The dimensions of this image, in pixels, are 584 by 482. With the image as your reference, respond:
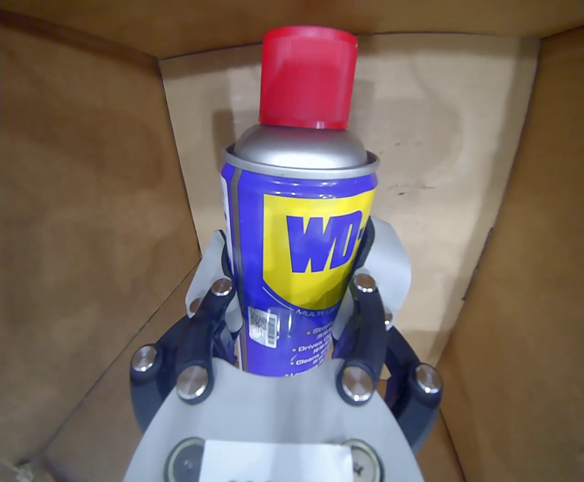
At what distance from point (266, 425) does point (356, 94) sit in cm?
14.8

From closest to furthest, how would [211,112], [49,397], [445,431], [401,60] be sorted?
[49,397] → [401,60] → [211,112] → [445,431]

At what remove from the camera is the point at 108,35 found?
0.085 metres

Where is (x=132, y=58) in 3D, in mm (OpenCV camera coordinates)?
(-78, -93, 107)

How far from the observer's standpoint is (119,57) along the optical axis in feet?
0.327

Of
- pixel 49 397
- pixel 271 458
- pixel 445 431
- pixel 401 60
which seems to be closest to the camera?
pixel 271 458

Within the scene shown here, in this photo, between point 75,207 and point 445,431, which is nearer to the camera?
point 75,207

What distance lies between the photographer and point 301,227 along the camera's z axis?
2.81 inches

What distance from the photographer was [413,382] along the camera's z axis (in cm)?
6.3

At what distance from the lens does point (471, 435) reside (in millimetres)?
147

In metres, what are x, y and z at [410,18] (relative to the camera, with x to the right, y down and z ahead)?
(0.056, -0.095, 0.085)

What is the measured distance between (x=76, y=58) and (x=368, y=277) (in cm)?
14.6

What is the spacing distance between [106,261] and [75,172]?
0.132 feet

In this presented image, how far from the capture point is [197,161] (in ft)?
0.490

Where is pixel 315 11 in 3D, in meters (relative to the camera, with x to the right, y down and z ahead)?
(0.014, -0.091, 0.082)

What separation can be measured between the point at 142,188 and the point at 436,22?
0.167m

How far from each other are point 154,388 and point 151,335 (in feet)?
0.236

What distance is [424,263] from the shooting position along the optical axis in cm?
15.8

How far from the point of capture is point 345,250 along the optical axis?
0.082m

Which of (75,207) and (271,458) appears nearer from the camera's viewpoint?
(271,458)

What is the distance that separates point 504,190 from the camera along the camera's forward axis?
0.126 m

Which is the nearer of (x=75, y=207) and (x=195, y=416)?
(x=195, y=416)

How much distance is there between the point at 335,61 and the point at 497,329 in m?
0.185
